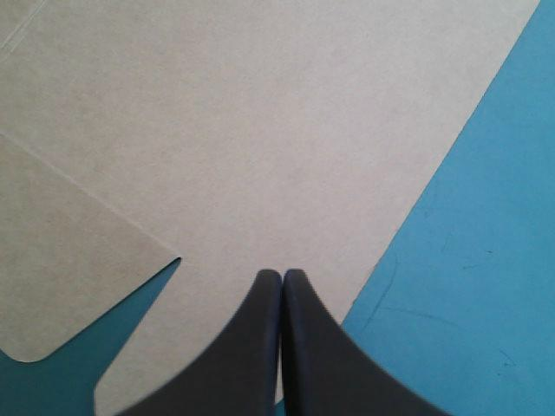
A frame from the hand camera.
What is the distance between the camera and point (32, 305)? (in centimeters) Digits only.
25
Now find how far point (506, 307) is from point (32, 305). (in centimeters) Digits only.
27
Say the depth of point (451, 74). (in centimeters) Digits only.
29
Work out how far the lid at (218, 130) is from the camera's viewpoint. (in centimeters) Digits only.
28
Which is further into the scene, point (188, 337) or point (371, 68)?
point (371, 68)
